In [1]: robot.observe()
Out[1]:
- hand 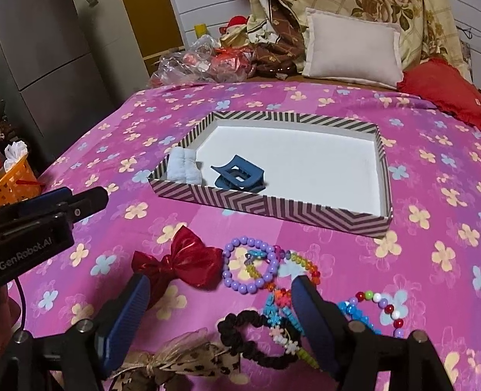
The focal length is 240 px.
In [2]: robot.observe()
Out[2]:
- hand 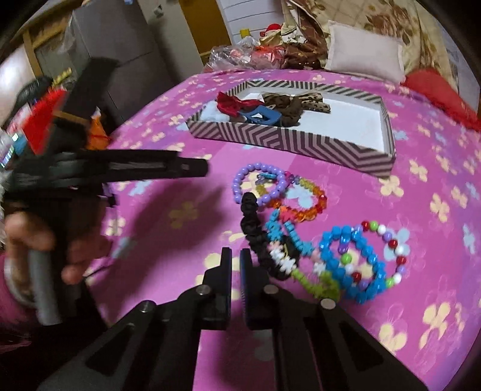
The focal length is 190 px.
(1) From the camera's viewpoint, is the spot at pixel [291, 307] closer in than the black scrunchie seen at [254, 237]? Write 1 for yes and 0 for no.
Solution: 1
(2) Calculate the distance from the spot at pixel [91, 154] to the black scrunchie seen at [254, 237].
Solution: Around 13.3 cm
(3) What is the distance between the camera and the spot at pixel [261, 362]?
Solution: Around 9.8 cm
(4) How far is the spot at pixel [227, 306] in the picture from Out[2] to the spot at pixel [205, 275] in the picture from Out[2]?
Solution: Around 2.5 cm
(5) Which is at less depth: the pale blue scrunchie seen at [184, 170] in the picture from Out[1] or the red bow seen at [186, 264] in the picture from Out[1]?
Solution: The red bow
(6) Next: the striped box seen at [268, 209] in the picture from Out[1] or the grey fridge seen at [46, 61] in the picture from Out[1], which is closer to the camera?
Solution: The striped box
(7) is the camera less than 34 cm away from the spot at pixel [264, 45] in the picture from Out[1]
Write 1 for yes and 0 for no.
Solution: 0
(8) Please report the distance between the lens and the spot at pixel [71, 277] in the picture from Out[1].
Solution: Around 26.3 cm
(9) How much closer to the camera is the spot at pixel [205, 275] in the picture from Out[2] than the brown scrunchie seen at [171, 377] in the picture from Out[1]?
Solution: 5.0 cm
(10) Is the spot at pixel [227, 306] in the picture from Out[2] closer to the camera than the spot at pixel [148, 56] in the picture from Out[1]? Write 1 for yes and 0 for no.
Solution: 1
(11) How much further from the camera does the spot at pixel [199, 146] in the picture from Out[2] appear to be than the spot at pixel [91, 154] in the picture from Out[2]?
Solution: Around 22.8 cm
